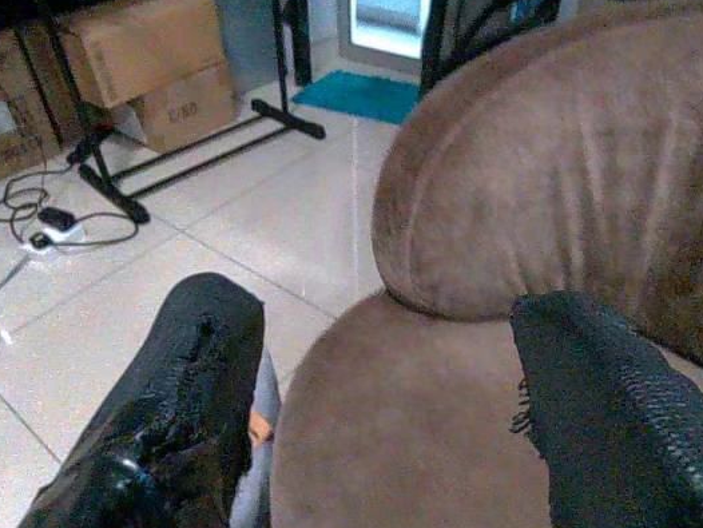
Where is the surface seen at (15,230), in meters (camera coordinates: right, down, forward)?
(-0.855, -0.085, 1.367)

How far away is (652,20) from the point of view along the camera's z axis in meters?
0.532

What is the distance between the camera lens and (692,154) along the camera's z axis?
20.54 inches

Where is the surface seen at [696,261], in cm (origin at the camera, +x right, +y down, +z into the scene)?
(34.8, -0.3, 54.4)

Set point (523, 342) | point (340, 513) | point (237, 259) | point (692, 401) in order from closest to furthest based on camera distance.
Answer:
point (692, 401) < point (523, 342) < point (340, 513) < point (237, 259)

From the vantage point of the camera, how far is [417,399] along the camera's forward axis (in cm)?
52.6

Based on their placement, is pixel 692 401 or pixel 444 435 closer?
pixel 692 401

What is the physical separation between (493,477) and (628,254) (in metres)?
0.284

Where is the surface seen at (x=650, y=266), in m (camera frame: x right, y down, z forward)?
(0.316, 0.003, 0.572)

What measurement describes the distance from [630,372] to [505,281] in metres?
0.545

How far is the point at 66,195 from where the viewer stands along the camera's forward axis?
147.8cm

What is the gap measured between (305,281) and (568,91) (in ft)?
2.547

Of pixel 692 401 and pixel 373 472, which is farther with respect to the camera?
pixel 373 472

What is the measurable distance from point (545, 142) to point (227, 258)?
885mm

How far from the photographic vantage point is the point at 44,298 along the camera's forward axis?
3.883ft

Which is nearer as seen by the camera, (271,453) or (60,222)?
(271,453)

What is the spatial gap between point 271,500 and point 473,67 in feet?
1.570

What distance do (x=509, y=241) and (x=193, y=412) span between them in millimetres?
541

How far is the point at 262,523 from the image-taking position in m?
0.499

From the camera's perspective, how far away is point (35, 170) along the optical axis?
1582 mm

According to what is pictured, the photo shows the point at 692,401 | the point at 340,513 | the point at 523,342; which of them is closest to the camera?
the point at 692,401

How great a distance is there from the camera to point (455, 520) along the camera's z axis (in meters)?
0.430

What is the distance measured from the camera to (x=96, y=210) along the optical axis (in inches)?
55.98
